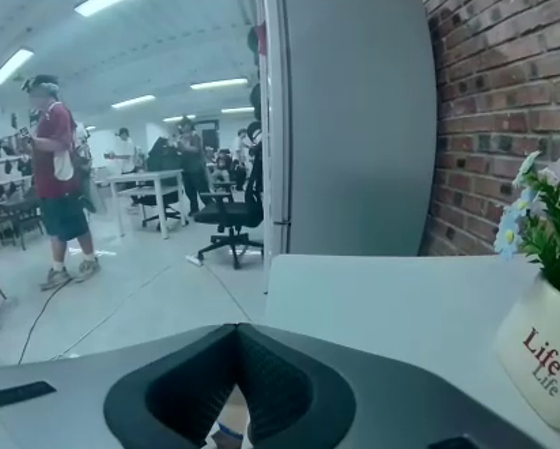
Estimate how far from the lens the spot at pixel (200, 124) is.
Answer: approx. 347.5 cm
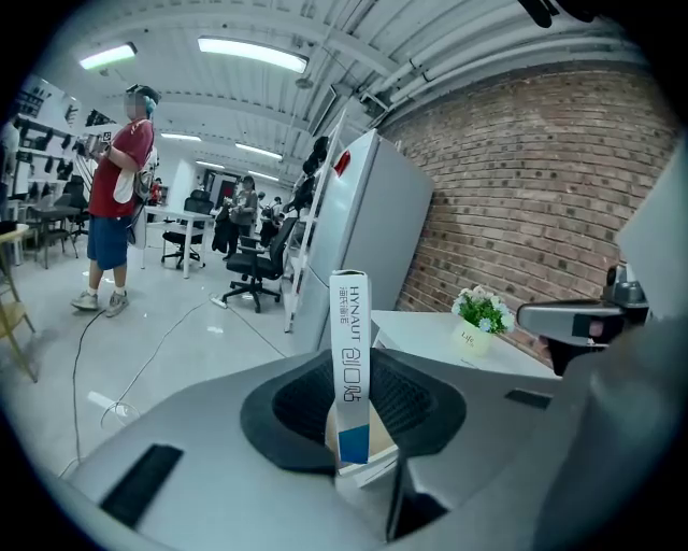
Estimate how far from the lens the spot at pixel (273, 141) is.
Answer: approx. 288.3 cm
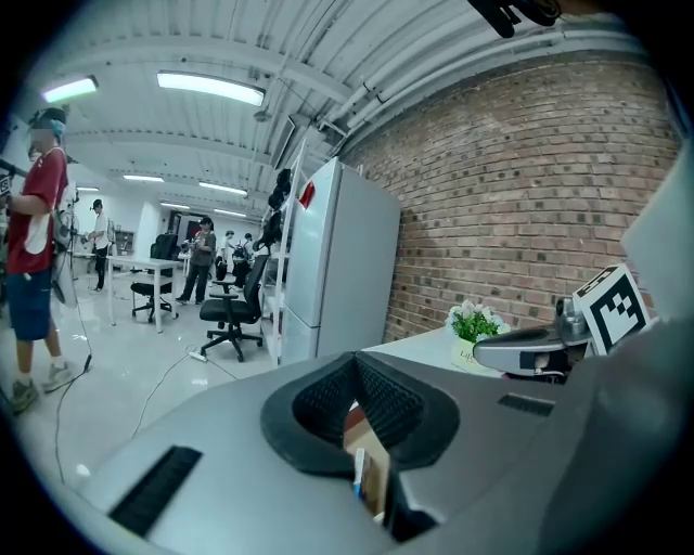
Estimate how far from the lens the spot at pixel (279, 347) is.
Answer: approx. 114.7 cm
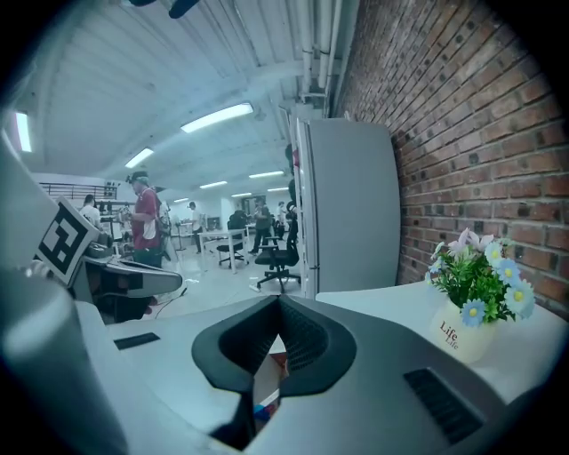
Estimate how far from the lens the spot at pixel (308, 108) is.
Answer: approx. 156.7 cm
